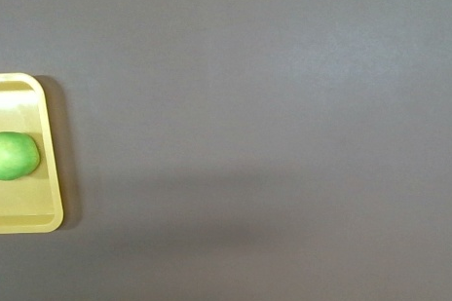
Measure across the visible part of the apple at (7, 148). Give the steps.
Real size ≈ 7.7 cm
Endpoints: (7, 131), (7, 180)
Size in pixels = 180 - 131 = 49 px
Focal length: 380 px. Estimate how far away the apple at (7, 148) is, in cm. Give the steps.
Distance = focal length × real size / size in pixels = 380 × 7.7 / 49 = 59.7 cm
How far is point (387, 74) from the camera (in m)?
0.592
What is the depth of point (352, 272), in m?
0.667
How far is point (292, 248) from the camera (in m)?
0.663
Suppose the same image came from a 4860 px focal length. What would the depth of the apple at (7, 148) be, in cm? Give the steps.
Distance = focal length × real size / size in pixels = 4860 × 7.7 / 49 = 763.7 cm
